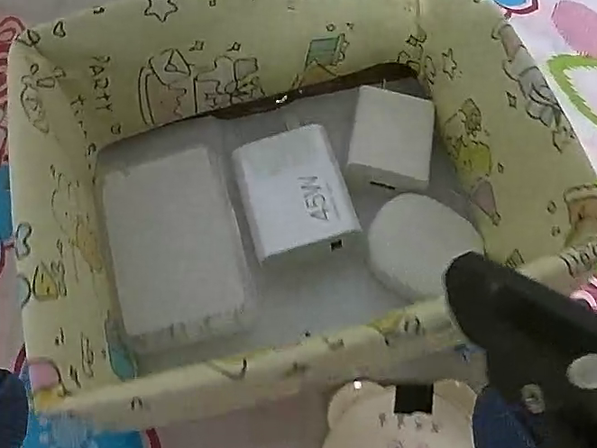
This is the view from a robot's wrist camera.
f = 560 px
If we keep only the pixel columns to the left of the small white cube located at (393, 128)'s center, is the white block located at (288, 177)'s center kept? Yes
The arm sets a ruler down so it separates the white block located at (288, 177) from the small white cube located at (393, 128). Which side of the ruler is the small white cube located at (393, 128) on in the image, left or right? Right
